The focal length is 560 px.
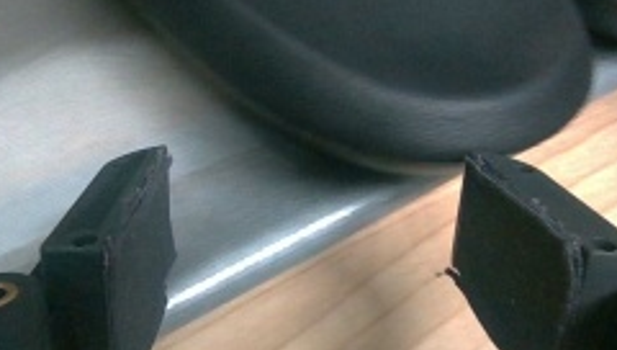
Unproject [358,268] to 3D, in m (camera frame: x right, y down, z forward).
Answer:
(0.011, 0.020, 0.122)

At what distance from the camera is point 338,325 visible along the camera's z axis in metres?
0.113

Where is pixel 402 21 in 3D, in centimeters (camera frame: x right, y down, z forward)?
(1.9, -3.1, 11.6)

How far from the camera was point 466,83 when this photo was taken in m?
0.109

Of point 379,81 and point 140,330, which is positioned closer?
point 140,330

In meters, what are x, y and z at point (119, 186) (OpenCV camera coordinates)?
(-0.028, 0.002, 0.081)

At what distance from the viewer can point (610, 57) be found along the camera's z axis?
0.539 feet

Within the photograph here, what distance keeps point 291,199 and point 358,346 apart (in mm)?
33

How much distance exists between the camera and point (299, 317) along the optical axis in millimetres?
113

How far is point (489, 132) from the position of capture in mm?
107

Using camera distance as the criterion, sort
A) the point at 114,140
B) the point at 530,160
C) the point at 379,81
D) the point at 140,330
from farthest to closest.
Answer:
1. the point at 530,160
2. the point at 114,140
3. the point at 379,81
4. the point at 140,330

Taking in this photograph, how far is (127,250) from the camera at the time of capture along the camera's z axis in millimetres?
72

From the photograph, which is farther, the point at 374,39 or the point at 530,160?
the point at 530,160

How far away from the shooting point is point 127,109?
0.130 m

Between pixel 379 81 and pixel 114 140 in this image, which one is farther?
pixel 114 140

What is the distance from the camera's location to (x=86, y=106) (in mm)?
129

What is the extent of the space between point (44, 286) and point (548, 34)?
4.25 inches

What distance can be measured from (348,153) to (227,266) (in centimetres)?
3.2

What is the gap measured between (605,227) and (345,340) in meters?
0.055

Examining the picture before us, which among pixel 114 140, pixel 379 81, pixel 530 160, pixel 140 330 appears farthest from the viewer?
pixel 530 160

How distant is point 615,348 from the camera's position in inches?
2.90

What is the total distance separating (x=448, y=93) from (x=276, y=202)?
4.1 cm

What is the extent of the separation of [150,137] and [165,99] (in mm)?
12
